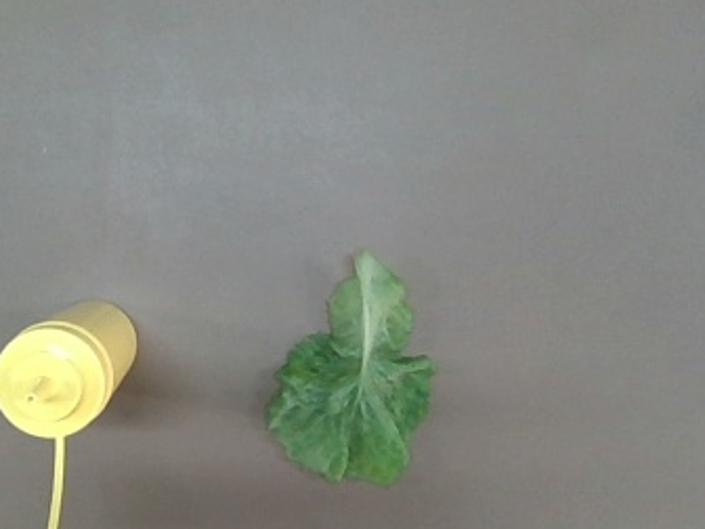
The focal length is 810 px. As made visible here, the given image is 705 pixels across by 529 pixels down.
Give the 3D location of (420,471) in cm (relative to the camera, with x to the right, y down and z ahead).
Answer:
(5.1, 15.8, 61.7)

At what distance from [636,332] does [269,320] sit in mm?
274

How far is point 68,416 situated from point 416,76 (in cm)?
34.6

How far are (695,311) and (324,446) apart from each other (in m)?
0.294

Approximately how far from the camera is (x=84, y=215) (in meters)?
0.576

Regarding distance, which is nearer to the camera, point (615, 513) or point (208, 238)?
point (208, 238)

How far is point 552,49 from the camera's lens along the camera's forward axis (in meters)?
0.616

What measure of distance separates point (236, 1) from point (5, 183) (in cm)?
21.0

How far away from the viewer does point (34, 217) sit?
1.874ft

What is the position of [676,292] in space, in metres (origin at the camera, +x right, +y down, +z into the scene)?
(0.237, 0.023, 0.636)

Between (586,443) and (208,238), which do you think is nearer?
(208,238)

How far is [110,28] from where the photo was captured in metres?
0.574

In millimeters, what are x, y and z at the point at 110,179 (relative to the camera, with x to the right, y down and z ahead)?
(-175, -61, 577)

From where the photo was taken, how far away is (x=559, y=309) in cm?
62.5

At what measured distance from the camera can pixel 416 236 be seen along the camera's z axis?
609mm

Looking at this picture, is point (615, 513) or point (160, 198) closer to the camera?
point (160, 198)

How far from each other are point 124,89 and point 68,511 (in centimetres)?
31.6

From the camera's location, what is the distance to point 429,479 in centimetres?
61.8

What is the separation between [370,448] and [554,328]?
164 mm

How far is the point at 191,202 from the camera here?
0.586 m

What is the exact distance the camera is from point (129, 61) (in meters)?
0.577
